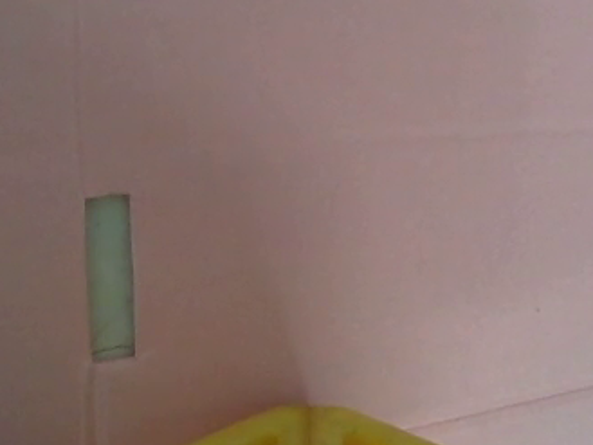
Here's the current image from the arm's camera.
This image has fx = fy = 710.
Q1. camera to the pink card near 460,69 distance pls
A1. 3.6 in.

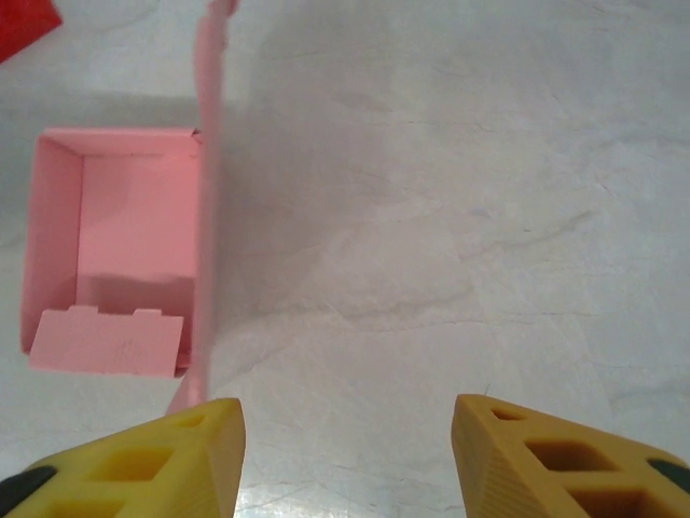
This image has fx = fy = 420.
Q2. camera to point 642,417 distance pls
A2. 11.1 in.

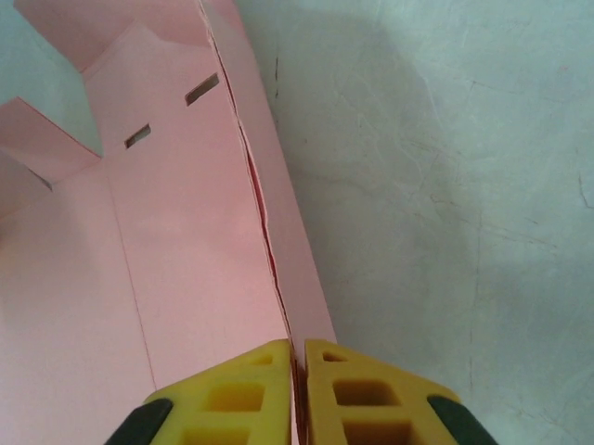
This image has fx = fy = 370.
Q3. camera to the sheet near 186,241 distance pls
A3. 6.6 in.

